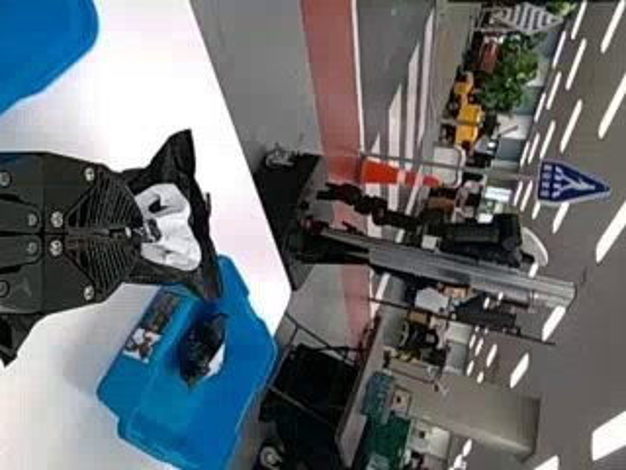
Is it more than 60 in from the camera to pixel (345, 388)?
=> Yes
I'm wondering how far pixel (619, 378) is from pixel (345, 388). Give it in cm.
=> 303.3 cm
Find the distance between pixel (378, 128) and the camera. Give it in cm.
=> 461.6 cm
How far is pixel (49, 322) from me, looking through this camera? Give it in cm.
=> 38.9 cm
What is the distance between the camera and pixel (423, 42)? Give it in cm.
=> 586.4 cm
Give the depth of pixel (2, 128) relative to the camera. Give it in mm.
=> 309 mm
